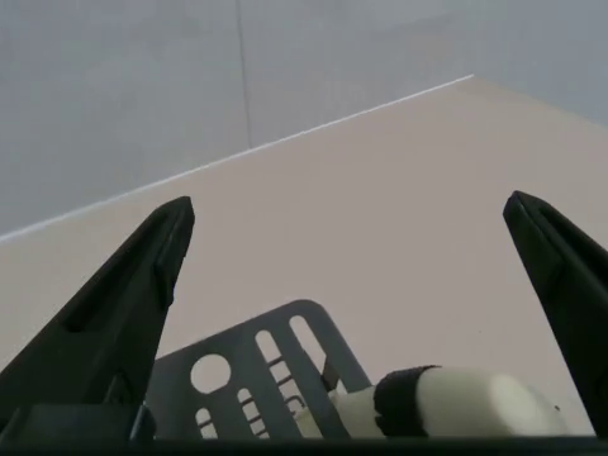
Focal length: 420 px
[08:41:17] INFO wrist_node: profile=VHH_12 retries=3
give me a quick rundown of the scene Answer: Two black gripper fingers frame a plain beige surface with a pale grey wall or panel behind it. Near the bottom, between the fingers, there's a dark grey flat piece with slots and a round hole, next to a rounded cream object with a black band.
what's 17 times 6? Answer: 102
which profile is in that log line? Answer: VHH_12
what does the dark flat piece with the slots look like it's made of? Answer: Probably plastic
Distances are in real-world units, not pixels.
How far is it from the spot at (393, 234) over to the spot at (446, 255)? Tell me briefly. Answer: They're about 7.8 centimetres apart.
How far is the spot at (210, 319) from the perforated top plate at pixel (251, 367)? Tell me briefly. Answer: My estimate is 29.4 centimetres.
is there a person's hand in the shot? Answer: No, there's no hand in view.
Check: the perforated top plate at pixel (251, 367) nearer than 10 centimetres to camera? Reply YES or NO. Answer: NO
